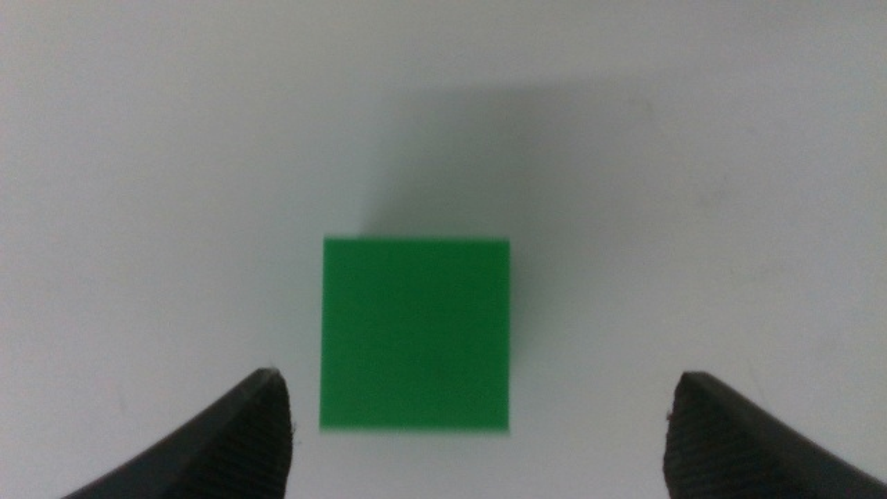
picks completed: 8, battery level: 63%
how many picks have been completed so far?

8 picks have been completed.

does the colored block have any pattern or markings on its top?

no, its top looks plain and evenly colored with no visible markings.

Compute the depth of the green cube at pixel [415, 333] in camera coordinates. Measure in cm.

16.5 cm

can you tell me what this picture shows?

a green block sits on a pale surface, with two dark gripper fingertips poking in at the bottom left and bottom right.

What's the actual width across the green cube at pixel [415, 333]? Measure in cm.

5.4 cm

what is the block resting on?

it's resting on a plain, light grey or white surface.

